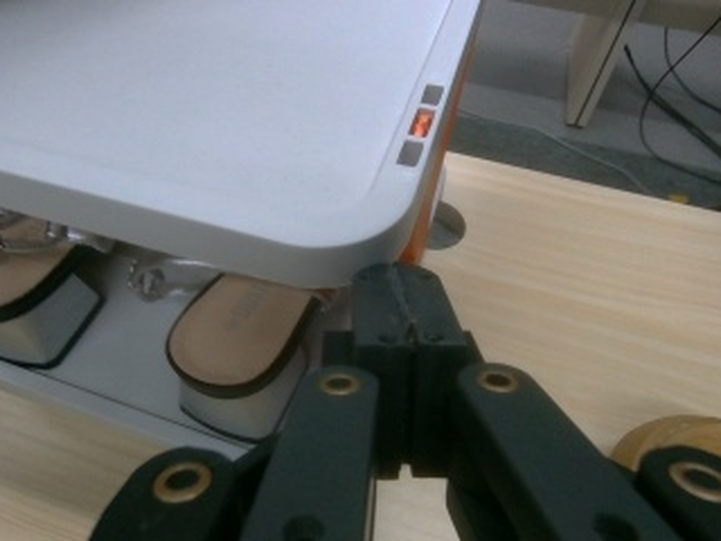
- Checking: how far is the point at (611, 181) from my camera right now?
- Approx. 1444 mm.
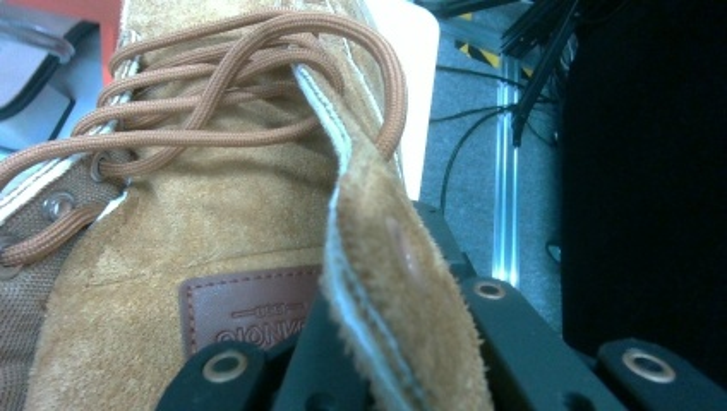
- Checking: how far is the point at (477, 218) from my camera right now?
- Approx. 1177 mm.
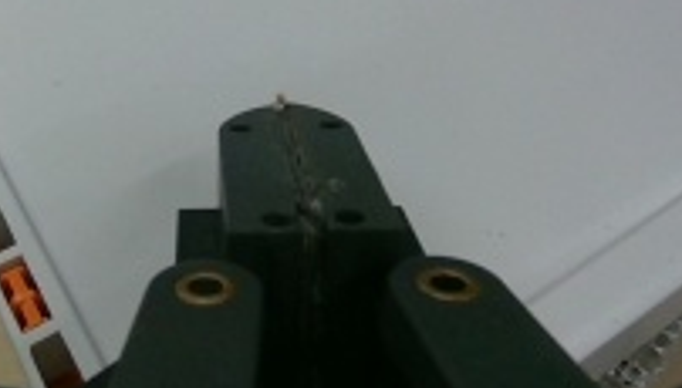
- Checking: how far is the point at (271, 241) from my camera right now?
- Approx. 76 mm.
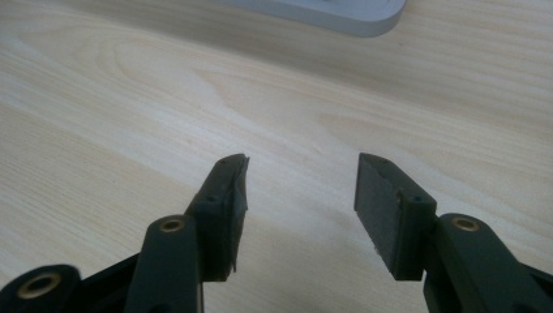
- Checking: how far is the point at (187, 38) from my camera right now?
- Approx. 196 mm.
